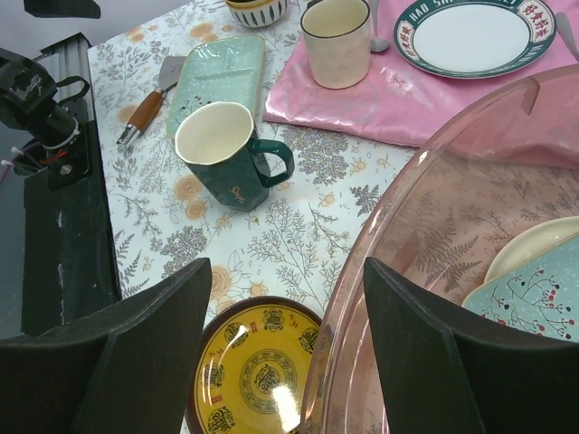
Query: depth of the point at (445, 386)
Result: about 7.0 centimetres
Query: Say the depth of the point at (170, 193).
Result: about 47.5 centimetres
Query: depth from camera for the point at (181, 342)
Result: about 10.8 centimetres
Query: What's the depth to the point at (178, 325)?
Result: about 10.6 centimetres
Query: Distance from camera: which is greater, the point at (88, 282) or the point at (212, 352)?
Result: the point at (88, 282)
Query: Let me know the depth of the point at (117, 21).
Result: about 73.8 centimetres
